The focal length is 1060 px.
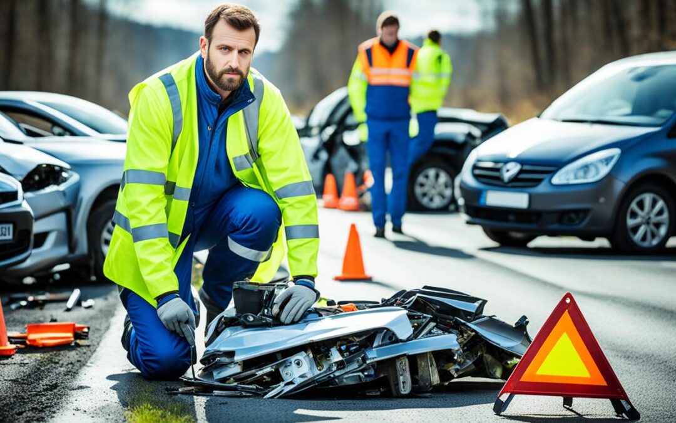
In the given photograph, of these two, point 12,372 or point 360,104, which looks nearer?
point 12,372

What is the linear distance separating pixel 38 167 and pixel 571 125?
549 centimetres

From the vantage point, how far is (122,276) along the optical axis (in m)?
5.32

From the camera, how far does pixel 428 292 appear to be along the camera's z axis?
17.6 ft

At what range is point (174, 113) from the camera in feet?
16.8

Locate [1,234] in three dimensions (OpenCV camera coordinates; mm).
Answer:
(-2370, 159, 7480)

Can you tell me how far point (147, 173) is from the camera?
5.02m

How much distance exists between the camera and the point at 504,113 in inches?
1217

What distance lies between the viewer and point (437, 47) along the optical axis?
14.5 metres

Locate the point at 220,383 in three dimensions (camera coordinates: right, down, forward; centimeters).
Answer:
(-55, 80, 495)

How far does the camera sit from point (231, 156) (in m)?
5.35

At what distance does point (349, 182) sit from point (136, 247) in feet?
33.0

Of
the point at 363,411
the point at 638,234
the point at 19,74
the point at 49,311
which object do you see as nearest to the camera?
the point at 363,411

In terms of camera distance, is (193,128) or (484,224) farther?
(484,224)

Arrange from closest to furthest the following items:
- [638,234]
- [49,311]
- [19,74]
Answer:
1. [49,311]
2. [638,234]
3. [19,74]

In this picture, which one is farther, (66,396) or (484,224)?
(484,224)

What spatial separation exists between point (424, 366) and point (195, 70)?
1832mm

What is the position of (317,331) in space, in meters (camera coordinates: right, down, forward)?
(-0.09, 0.55, 4.85)

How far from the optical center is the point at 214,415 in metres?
4.55

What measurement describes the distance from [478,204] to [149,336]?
6021mm

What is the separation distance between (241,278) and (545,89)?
30.4 meters

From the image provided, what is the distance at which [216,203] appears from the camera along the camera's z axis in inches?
221

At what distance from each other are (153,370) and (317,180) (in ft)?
35.4
